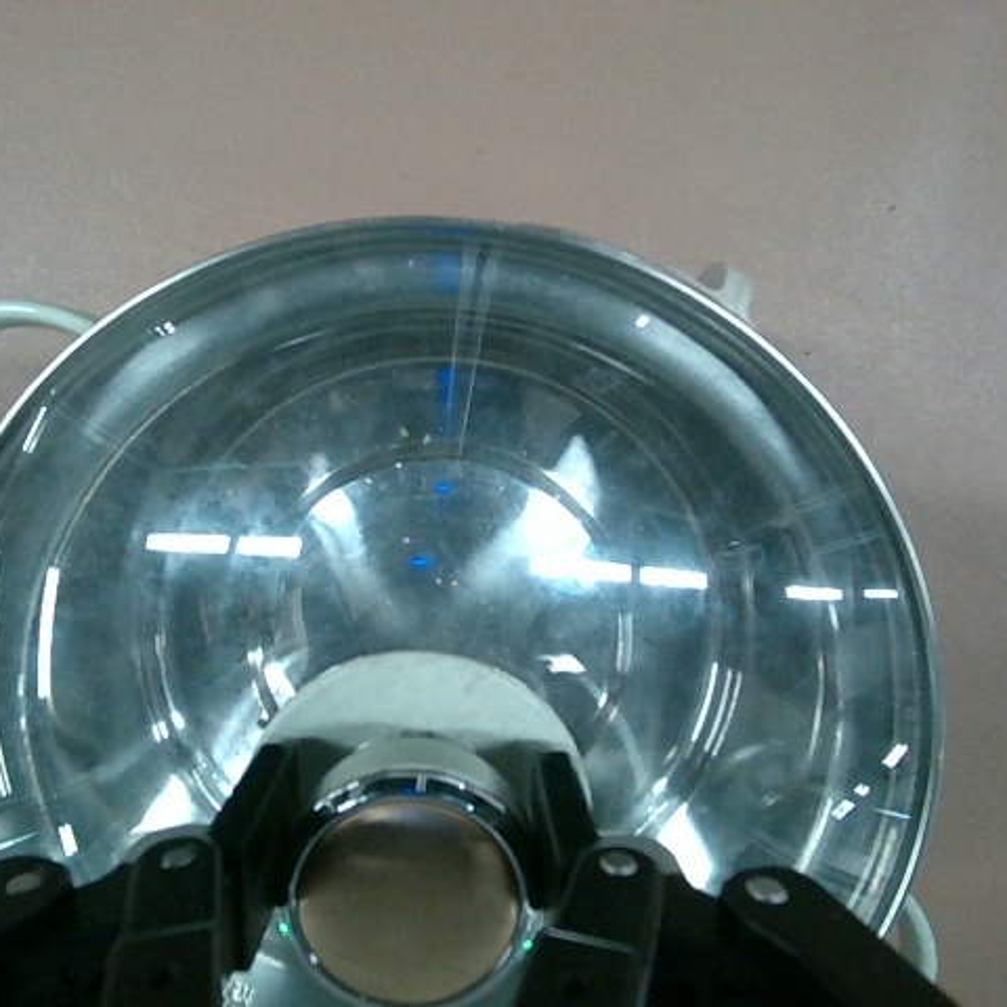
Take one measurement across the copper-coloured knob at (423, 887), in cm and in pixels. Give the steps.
True size ≈ 3.7 cm
Opposite edges: (332, 972), (488, 829)
Apparent size = √((488 - 332)² + (972 - 829)²) = 212 px
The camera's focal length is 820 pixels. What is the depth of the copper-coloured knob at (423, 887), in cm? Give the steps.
Depth = focal length × true size / apparent size = 820 × 3.7 / 212 = 14.3 cm
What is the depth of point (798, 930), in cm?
10.0
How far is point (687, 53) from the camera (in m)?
0.295
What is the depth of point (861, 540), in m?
0.202
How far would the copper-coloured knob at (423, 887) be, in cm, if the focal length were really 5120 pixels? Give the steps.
Depth = focal length × true size / apparent size = 5120 × 3.7 / 212 = 89.4 cm
